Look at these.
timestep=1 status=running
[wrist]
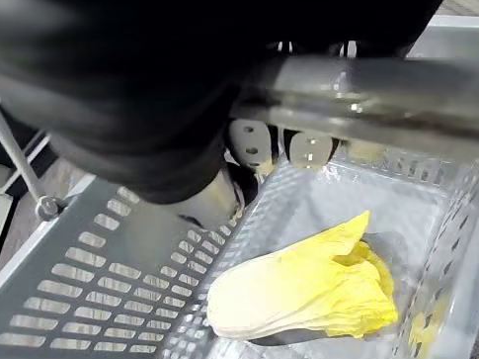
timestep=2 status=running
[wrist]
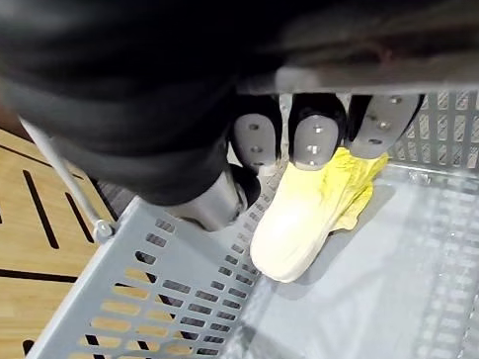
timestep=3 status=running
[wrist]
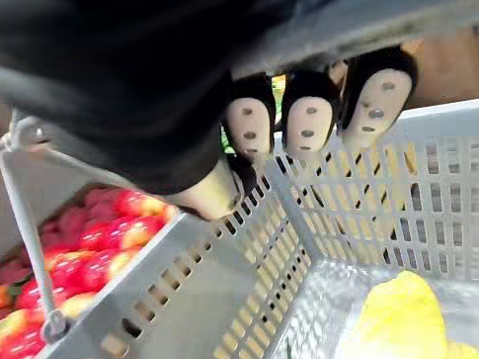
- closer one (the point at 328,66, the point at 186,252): the point at 328,66
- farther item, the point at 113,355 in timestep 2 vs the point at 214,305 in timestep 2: the point at 214,305 in timestep 2
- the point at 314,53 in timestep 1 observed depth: 6.2 cm
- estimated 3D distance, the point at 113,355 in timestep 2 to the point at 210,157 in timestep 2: 22.6 cm
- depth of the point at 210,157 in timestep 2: 7.5 cm
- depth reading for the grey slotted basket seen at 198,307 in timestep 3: 25.6 cm
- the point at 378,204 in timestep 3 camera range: 27.3 cm
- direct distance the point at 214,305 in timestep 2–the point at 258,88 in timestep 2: 27.9 cm
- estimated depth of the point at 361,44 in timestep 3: 5.9 cm
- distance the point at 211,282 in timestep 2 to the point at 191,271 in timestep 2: 3.4 cm
